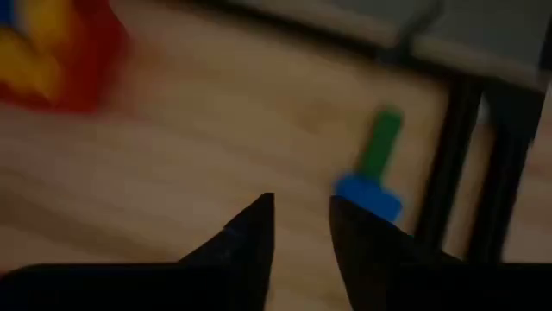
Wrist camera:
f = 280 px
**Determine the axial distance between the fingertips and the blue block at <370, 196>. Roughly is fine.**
5 in

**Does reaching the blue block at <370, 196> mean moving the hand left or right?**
right

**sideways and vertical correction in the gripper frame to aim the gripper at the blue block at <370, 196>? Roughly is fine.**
right: 3 in, down: 3 in

